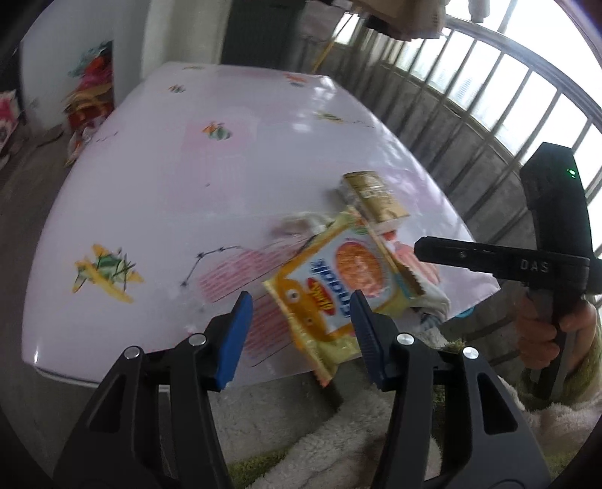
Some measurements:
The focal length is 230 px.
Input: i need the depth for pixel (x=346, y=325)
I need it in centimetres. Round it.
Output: Looks like 14 centimetres.
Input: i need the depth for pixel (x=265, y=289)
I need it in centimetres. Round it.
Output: Looks like 17 centimetres.
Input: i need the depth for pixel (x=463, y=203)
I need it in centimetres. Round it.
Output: Looks like 87 centimetres.
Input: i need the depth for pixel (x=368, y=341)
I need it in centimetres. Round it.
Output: Looks like 8 centimetres.
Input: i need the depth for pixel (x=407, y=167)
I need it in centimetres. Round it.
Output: Looks like 37 centimetres.
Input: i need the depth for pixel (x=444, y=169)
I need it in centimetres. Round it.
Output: Looks like 90 centimetres.
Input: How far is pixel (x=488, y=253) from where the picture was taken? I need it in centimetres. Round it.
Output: It's roughly 11 centimetres from the lens.
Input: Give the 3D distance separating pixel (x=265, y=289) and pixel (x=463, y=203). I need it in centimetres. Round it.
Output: Straight line: 106 centimetres.
